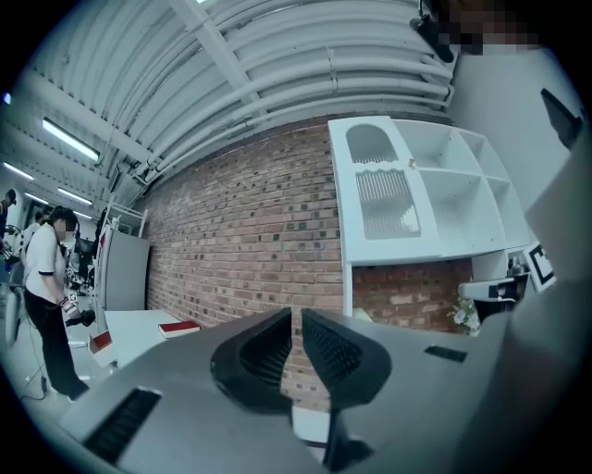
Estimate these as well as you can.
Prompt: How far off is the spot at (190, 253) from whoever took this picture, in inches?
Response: Around 43.5 inches.

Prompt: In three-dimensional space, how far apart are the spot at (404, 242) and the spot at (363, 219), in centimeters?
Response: Roughly 14.1 centimeters in a straight line.

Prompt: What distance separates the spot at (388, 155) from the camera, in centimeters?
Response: Maybe 43.0 centimeters.

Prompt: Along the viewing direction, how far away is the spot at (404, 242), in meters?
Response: It's about 0.352 meters away.

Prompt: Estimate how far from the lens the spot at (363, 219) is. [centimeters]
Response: That's 41.0 centimeters.

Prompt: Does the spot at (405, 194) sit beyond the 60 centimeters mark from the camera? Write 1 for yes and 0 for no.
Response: 0

